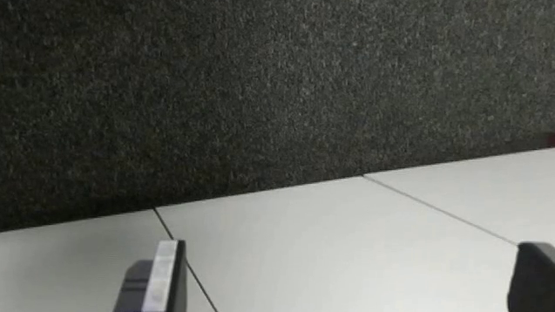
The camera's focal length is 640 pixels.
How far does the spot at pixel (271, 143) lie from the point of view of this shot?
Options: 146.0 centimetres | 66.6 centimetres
146.0 centimetres
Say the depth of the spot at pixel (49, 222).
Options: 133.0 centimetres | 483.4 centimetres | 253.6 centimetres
133.0 centimetres
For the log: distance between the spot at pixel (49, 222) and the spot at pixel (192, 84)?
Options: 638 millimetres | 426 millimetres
426 millimetres
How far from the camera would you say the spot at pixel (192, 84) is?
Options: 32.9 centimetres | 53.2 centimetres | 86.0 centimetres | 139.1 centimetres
139.1 centimetres
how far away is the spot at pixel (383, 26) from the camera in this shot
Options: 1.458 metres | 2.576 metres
1.458 metres
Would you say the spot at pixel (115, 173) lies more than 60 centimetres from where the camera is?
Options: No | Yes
Yes
